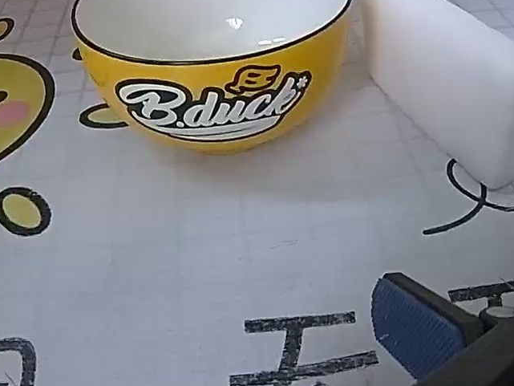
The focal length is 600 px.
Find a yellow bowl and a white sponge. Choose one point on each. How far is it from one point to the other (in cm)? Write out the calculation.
Yellow bowl: pixel (190, 25), depth ~ 28.1 cm
White sponge: pixel (466, 83), depth ~ 21.2 cm
Difference across the image ~ 11.0 cm
Depth difference = 28.1 - 21.2 = 6.9 cm
Total distance = sqrt(difference across the image**2 + depth difference**2) = sqrt(11.0**2 + 6.9**2) = 13.0 cm
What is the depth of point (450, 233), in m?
0.21
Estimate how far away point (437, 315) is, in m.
0.10
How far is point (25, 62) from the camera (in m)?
0.34
